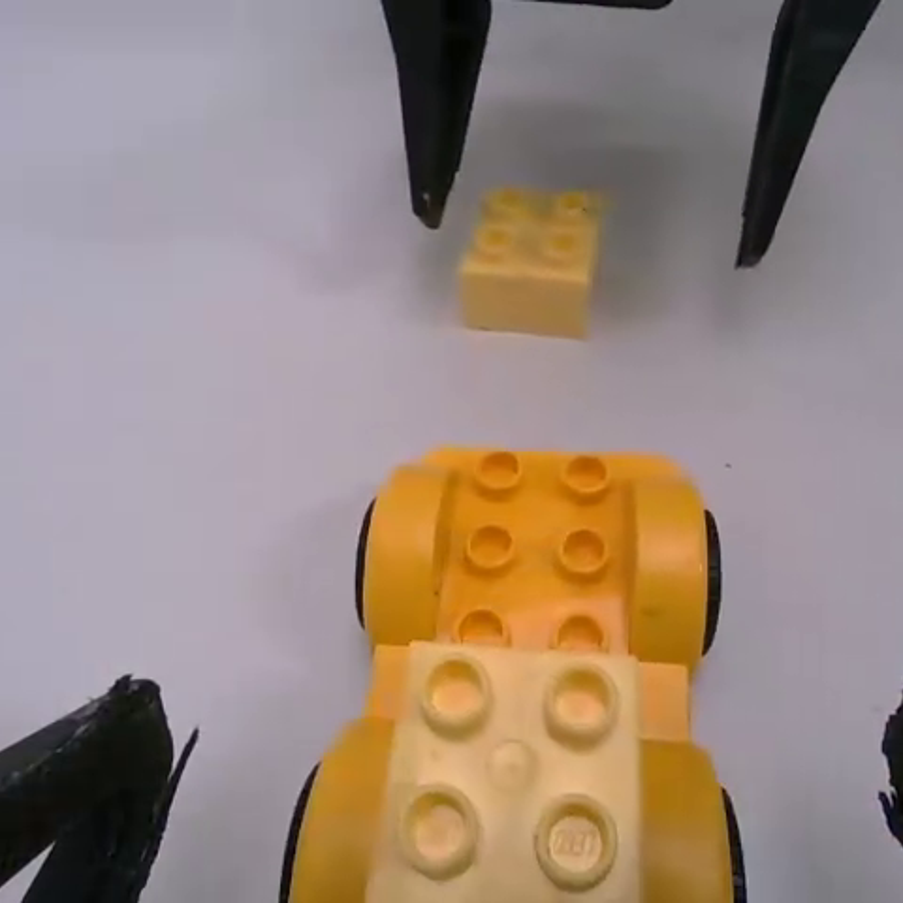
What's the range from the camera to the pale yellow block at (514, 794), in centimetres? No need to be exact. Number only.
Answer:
9
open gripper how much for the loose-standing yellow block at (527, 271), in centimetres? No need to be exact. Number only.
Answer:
3
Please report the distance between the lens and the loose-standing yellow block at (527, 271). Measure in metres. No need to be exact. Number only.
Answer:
0.18
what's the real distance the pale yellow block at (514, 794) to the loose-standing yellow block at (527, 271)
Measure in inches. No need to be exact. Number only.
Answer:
5
